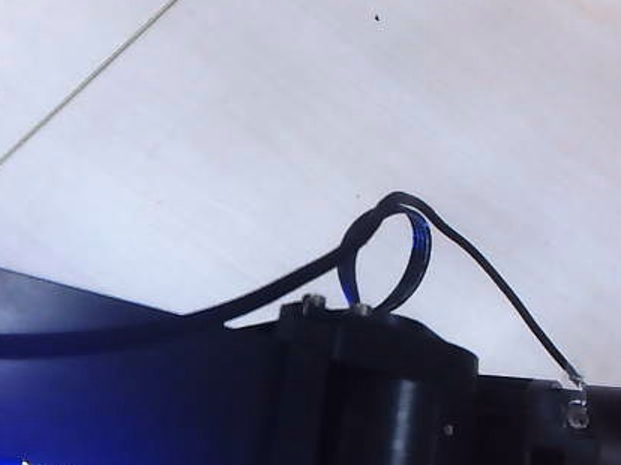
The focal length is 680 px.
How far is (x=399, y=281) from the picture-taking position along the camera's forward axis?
1.291 feet

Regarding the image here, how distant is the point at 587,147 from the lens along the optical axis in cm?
44.1

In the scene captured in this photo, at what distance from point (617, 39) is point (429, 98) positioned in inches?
5.74

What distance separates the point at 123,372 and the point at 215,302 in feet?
0.818

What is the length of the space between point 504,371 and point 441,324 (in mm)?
45

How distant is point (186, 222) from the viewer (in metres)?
0.383

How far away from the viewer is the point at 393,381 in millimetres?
148

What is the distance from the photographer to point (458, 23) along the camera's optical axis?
45.1 centimetres

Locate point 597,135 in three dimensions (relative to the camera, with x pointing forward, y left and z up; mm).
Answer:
(445, -186, 63)

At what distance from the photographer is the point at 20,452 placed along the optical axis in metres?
0.112

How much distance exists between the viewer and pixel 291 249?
38.9 cm

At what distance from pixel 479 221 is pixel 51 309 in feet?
1.075

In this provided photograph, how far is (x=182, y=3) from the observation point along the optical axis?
420 millimetres

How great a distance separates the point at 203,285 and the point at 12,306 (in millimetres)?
256

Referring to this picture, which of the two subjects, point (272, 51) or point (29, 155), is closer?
point (29, 155)

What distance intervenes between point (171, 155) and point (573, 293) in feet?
0.828

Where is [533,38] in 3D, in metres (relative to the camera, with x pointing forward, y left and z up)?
(0.457, -0.148, 0.129)

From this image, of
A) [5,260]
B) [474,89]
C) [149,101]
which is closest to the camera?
[5,260]

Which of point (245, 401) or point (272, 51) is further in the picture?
point (272, 51)

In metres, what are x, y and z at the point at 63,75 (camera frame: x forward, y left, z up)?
(0.395, 0.141, 0.090)

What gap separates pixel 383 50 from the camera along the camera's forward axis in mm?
436

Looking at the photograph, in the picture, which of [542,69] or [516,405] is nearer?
[516,405]

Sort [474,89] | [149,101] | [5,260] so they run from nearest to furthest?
[5,260], [149,101], [474,89]
